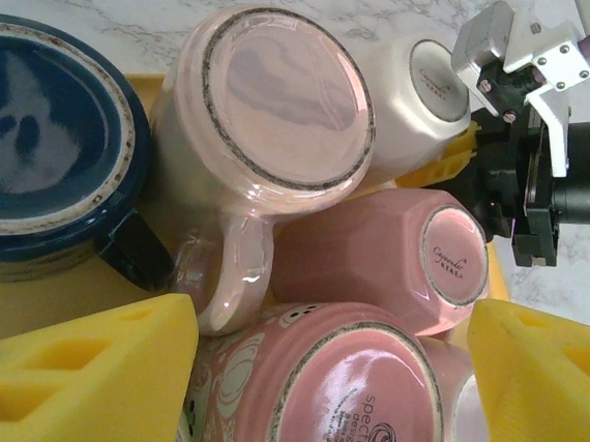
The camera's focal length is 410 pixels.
Fingertips to the white mug at pixel (409,111), what's the distance, in centimetres?
12.5 centimeters
How far back from the lens is the dark blue mug at pixel (52,164), in centimetres?
13.1 centimeters
Q: in the gripper's own frame, how should the end effector translate to align with the dark blue mug at pixel (52,164), in centimetres?
left: 9.3 centimeters, then up: 1.6 centimeters
